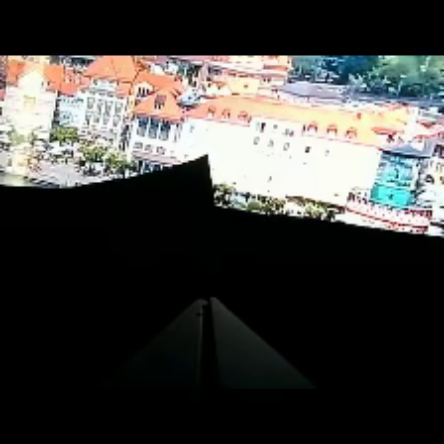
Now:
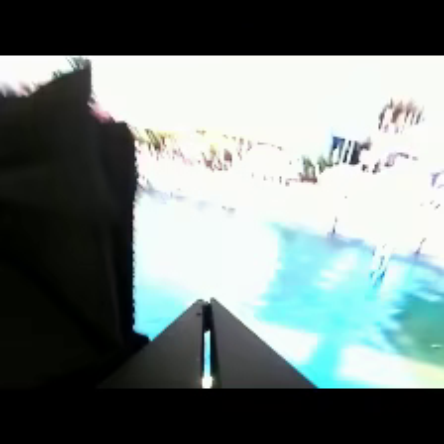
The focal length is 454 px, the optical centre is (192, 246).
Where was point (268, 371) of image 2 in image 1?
on the gripper
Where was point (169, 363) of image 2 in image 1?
on the gripper
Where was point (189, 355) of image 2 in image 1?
on the gripper
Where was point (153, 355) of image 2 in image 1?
on the gripper
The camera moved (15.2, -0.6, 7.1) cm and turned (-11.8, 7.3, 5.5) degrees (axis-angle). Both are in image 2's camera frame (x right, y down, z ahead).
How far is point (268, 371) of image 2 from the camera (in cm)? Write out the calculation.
In image 1: it moves with the camera, so can't triangulate
Estimated depth ≈ 13.0 cm
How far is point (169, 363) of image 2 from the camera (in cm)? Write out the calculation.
In image 1: it moves with the camera, so can't triangulate
Estimated depth ≈ 13.4 cm
